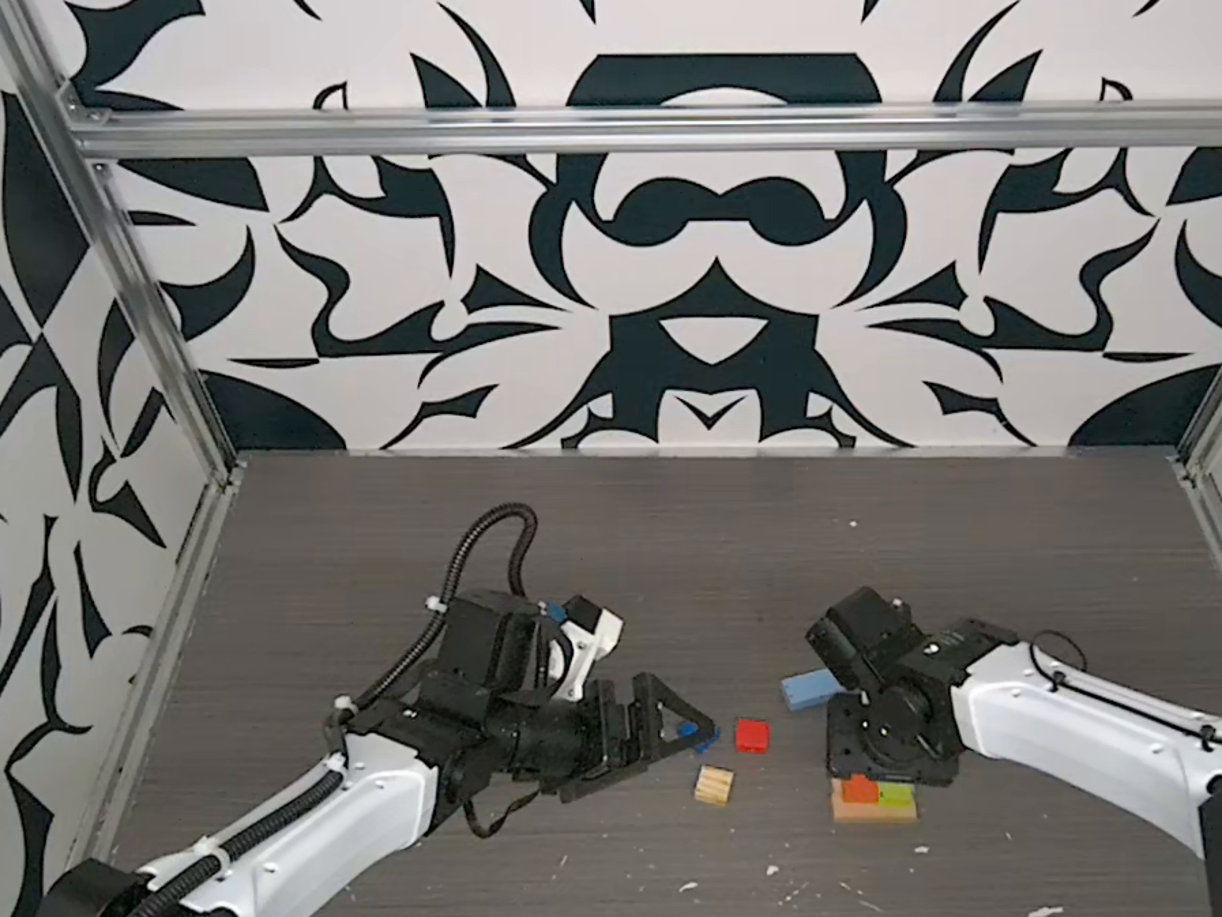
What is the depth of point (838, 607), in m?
0.75
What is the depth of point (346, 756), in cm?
59.5
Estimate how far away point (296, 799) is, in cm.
53.3
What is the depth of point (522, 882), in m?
0.91
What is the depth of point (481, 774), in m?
0.68
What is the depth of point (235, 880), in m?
0.48
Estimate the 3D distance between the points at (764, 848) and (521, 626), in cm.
35.7
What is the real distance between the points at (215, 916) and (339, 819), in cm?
9.8
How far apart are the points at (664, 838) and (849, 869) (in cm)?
16.7
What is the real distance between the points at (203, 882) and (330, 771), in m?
0.10
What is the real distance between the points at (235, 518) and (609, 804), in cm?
59.8
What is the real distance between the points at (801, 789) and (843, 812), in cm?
4.5
